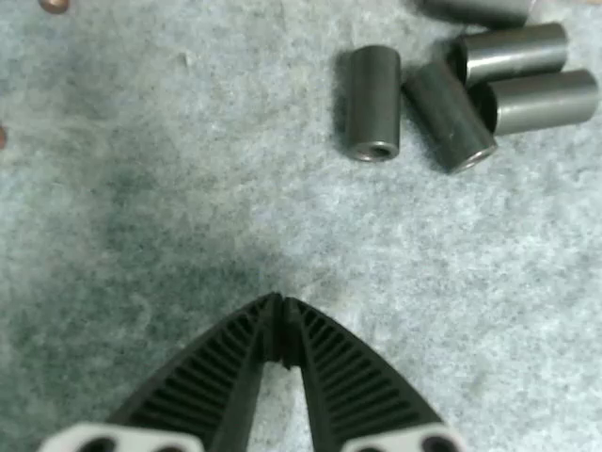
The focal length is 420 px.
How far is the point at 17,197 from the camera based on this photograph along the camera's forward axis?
13.8 centimetres

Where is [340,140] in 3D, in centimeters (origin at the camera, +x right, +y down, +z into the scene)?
(0.9, -2.9, 14.3)

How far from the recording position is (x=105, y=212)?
138 millimetres

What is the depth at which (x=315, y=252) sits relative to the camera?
137mm

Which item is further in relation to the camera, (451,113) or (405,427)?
(451,113)

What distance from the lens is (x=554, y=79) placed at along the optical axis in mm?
135

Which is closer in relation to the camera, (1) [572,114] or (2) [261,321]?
(2) [261,321]

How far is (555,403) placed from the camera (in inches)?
5.10

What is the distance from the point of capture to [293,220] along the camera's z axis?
0.453 feet

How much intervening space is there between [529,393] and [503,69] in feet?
0.336

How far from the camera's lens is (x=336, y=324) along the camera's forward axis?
109 millimetres

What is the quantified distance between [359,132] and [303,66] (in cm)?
3.6

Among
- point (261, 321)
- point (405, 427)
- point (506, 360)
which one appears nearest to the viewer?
point (405, 427)

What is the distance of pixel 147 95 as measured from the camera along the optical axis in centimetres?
14.5

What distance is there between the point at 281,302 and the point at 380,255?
0.118ft

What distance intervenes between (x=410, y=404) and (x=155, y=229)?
0.310 ft

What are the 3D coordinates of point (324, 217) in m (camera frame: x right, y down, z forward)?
(0.004, -0.003, 0.139)

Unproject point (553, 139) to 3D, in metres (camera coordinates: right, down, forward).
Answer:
(0.082, -0.029, 0.144)

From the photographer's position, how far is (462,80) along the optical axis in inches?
5.57

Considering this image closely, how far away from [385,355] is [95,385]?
0.089 meters

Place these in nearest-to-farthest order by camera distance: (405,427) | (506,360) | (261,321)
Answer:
1. (405,427)
2. (261,321)
3. (506,360)

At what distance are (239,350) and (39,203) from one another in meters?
0.088
